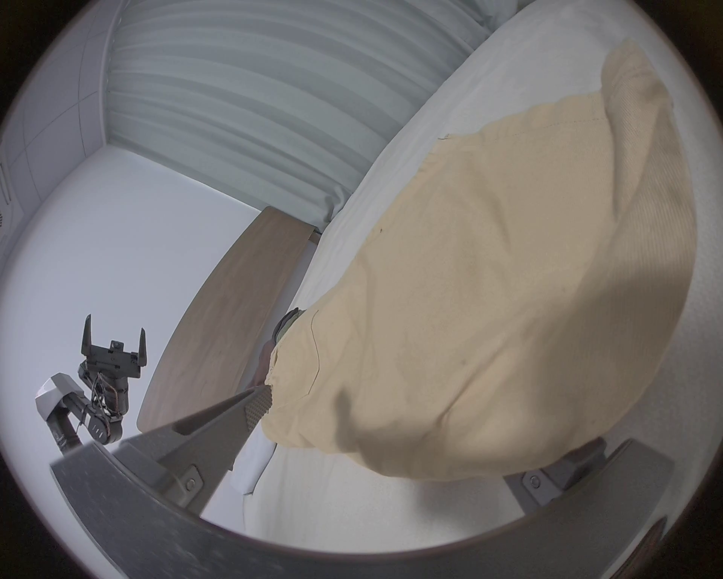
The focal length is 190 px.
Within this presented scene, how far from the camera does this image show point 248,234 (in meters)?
1.10

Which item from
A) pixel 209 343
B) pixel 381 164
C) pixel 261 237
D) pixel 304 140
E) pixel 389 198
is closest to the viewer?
pixel 389 198

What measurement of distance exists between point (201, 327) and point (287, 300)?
0.47 metres

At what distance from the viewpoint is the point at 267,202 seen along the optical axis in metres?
1.19

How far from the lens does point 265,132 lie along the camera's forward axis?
0.85 meters

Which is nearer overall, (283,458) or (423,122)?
(283,458)

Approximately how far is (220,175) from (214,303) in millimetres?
893

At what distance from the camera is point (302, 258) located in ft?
4.03

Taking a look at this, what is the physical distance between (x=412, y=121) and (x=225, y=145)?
1.11 m

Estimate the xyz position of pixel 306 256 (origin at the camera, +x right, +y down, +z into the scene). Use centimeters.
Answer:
(-35.4, -22.2, 124.9)

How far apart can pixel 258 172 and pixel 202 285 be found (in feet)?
2.52

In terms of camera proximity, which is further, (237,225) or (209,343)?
(237,225)

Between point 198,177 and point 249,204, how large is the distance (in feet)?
1.52

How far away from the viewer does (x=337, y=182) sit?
1.08 meters

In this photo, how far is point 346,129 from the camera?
82.2 cm

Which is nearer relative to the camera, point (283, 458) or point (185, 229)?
point (283, 458)

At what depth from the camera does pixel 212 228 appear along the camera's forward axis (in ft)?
3.44

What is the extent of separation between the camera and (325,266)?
22.92 inches

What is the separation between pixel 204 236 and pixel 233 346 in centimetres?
73.7

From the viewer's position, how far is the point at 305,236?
1301mm

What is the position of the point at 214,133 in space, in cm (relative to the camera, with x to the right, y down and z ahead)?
(-90.2, -96.8, 82.0)

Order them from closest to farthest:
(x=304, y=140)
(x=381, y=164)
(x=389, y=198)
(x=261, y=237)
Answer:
(x=389, y=198) < (x=381, y=164) < (x=304, y=140) < (x=261, y=237)

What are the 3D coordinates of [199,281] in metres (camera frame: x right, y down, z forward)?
(-0.888, -0.051, 0.885)
